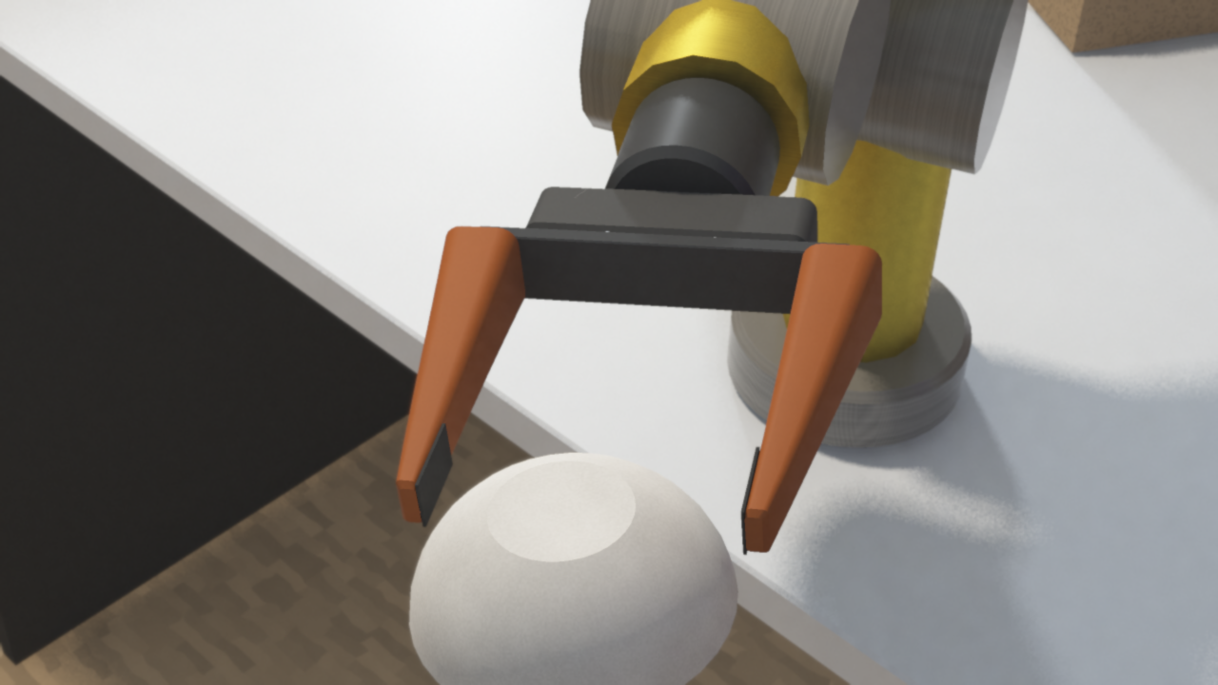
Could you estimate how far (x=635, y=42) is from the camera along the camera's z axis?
2.160ft

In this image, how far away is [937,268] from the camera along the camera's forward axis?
3.121ft

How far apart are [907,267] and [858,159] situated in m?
0.064

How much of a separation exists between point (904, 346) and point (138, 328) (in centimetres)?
90.4

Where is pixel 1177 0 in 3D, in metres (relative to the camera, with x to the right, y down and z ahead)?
(0.337, -0.203, 1.102)

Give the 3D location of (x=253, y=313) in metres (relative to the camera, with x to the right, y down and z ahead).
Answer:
(-0.320, -0.026, 1.676)

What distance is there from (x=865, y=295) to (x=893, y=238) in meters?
0.263

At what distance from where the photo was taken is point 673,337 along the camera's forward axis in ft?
2.968

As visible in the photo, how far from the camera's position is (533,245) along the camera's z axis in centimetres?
57.7

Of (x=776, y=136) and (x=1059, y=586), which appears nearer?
(x=776, y=136)

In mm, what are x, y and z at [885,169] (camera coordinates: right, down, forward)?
(115, -72, 772)

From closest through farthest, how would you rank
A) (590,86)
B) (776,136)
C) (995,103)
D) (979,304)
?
(776,136) → (590,86) → (995,103) → (979,304)

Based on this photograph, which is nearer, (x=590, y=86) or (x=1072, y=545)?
(x=590, y=86)

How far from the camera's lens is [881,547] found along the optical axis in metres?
0.804

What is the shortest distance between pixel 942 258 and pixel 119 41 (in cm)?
49.5

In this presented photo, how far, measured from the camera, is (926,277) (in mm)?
827

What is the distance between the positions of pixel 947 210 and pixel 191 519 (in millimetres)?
983

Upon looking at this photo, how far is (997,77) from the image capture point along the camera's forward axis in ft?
2.442

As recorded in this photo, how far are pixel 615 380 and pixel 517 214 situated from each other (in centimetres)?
13.7

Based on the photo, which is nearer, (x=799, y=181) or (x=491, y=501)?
(x=491, y=501)

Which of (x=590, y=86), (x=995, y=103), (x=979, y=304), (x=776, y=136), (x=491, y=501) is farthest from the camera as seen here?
(x=979, y=304)

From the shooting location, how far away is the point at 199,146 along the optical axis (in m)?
1.013

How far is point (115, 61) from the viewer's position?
3.521ft
